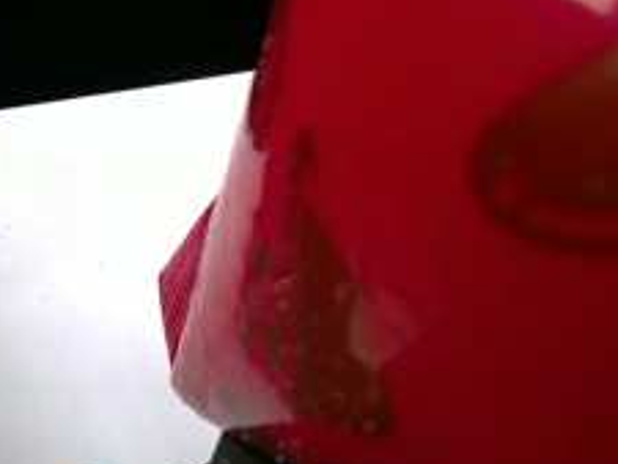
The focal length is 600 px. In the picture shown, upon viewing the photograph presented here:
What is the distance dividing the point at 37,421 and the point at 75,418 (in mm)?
12

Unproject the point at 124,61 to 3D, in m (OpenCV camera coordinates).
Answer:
(-0.276, -0.254, 0.893)

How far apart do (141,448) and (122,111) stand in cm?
25.1

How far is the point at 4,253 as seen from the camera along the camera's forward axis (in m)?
0.258

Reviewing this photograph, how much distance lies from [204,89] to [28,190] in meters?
0.155

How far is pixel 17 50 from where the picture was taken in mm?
820

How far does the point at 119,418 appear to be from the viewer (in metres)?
0.194

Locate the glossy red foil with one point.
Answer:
[586, 273]

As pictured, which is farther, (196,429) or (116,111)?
(116,111)

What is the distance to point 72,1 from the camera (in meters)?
0.814

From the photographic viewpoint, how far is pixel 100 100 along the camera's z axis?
0.388m

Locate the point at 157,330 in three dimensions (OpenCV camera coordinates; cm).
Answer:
(-5.9, 3.9, 22.8)

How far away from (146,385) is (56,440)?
0.034 m

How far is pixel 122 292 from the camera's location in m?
0.244

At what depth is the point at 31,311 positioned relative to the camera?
9.11 inches

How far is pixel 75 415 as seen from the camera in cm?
19.4
